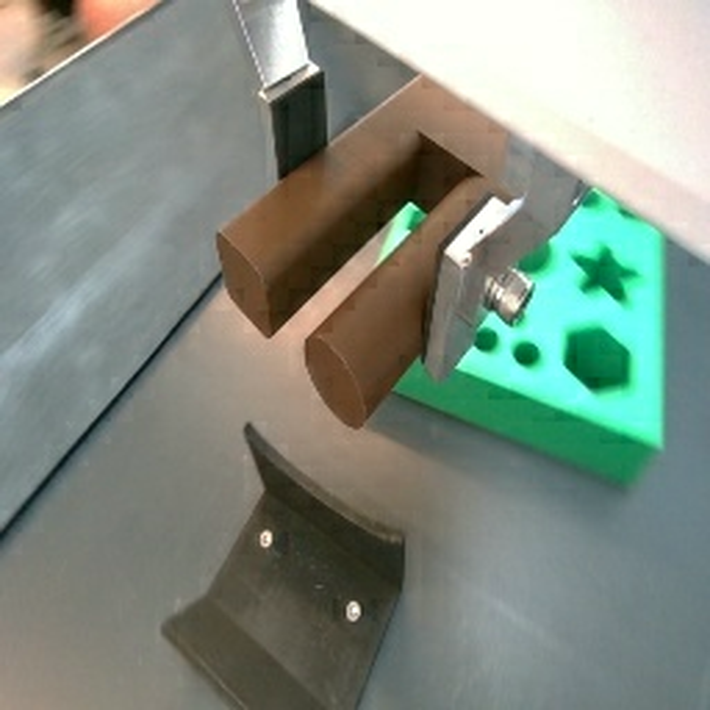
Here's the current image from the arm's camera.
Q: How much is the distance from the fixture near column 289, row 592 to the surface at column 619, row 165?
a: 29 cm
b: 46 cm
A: a
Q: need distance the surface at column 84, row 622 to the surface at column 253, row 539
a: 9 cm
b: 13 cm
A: b
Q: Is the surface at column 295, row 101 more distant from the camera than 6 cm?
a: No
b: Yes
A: b
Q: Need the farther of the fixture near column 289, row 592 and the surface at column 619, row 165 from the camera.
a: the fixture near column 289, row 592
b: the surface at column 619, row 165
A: a
